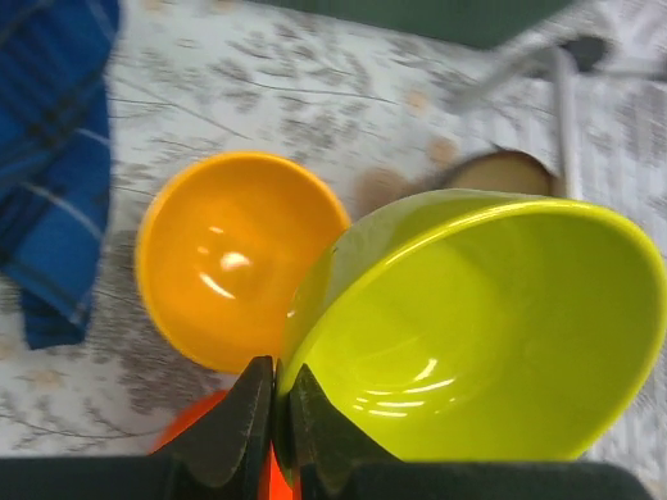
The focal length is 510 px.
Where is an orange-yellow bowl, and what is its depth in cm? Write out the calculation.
Pixel: (234, 233)
Edge pixels: (177, 348), (280, 158)
Size in the image = sqrt((280 - 177)^2 + (348 - 158)^2) = 216 px
Actual size ≈ 10.7 cm
Depth = focal length * actual size / size in the image = 510 * 10.7 / 216 = 25.3 cm
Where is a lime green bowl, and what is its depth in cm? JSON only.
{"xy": [476, 326], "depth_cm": 17.9}
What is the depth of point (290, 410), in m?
0.112
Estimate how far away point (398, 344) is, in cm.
18.2
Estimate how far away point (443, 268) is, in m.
0.169
